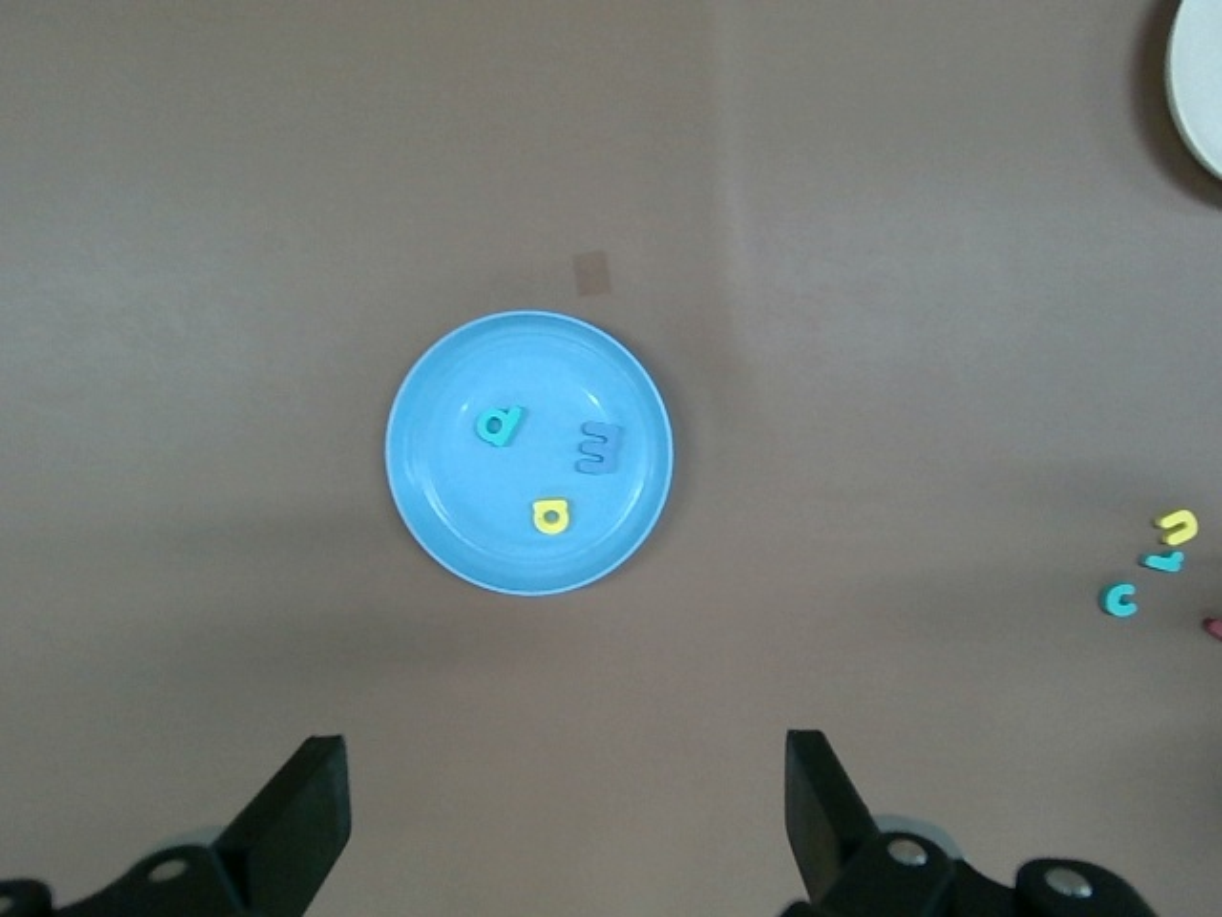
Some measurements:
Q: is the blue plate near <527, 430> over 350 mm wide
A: No
